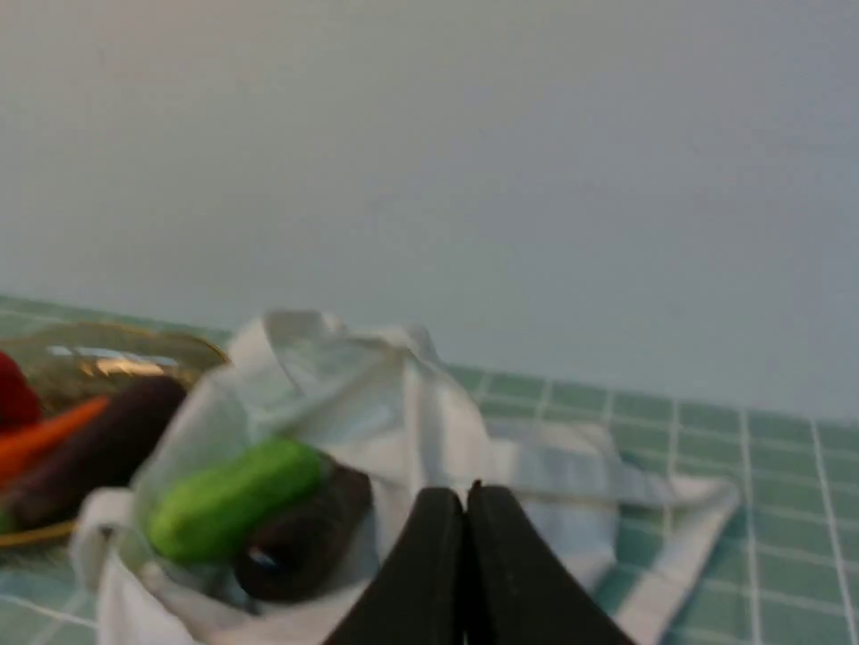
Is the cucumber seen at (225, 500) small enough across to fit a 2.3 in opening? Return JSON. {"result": true}
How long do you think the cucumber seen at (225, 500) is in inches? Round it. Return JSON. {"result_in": 3}
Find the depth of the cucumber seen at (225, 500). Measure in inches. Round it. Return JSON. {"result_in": 15}
